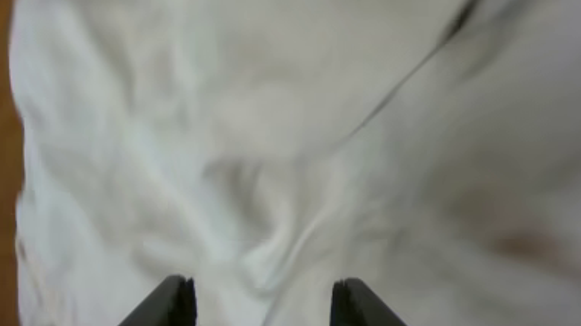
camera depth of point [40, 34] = 12 inches.
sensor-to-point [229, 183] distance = 11 inches.
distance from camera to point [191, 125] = 11 inches.
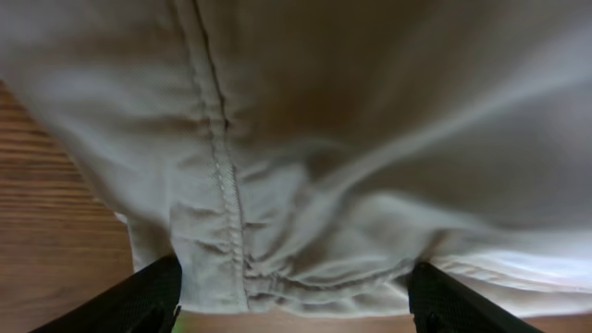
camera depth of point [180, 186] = 3 inches.
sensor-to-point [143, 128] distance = 3 inches.
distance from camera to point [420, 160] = 3 inches.
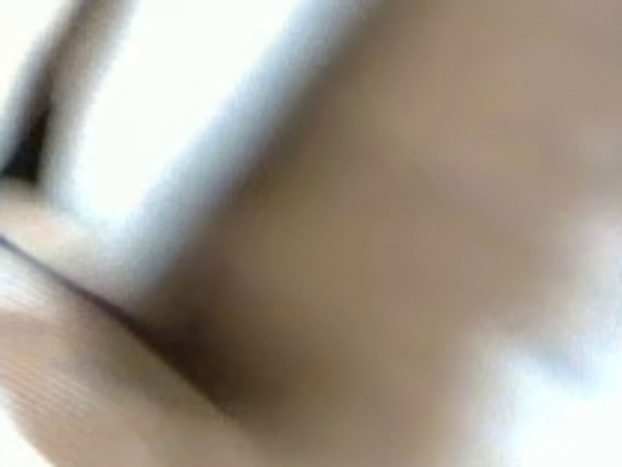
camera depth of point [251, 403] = 6 inches.
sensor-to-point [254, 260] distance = 5 inches.
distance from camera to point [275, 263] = 5 inches.
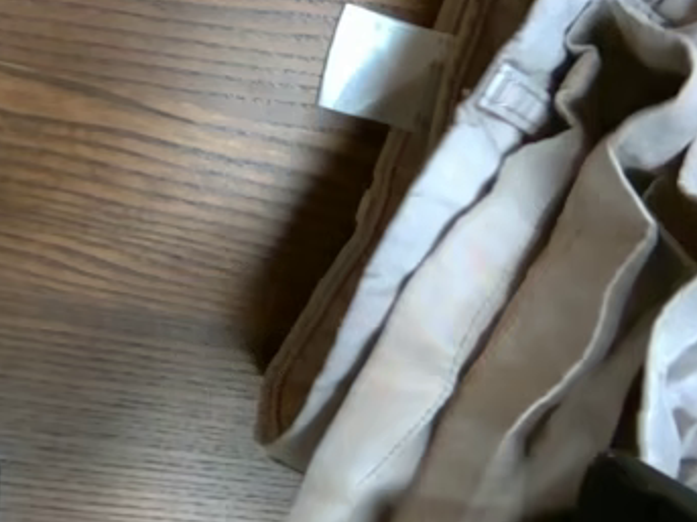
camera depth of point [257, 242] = 9 inches.
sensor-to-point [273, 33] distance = 9 inches.
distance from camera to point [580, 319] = 7 inches.
